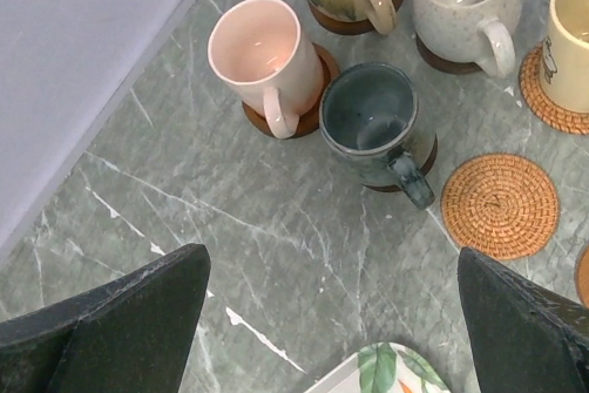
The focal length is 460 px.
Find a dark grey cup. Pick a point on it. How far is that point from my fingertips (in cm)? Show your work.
Where the fingertips would meet: pixel (353, 260), depth ≈ 14.9 cm
Dark grey cup: pixel (372, 126), depth ≈ 44.5 cm
Ahead = object depth − fingertip depth = 44.5 − 14.9 = 29.6 cm
Right of the fingertips ≈ 2.1 cm
Down from the fingertips ≈ -9.3 cm
Total distance = √(ahead² + right² + down²) = √(29.6² + 2.1² + (-9.3)²) = 31.1 cm
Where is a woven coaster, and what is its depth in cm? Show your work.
Position in the image: (500, 202)
Opposite edges: (444, 186), (556, 224)
Size in the image = √((556 − 444)² + (224 − 186)²) = 118 px
True size ≈ 10.1 cm
Depth = focal length × true size ÷ size in the image = 460 × 10.1 ÷ 118 = 39.4 cm
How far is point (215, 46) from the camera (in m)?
0.412
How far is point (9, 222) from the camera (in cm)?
54.4
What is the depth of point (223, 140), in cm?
50.0
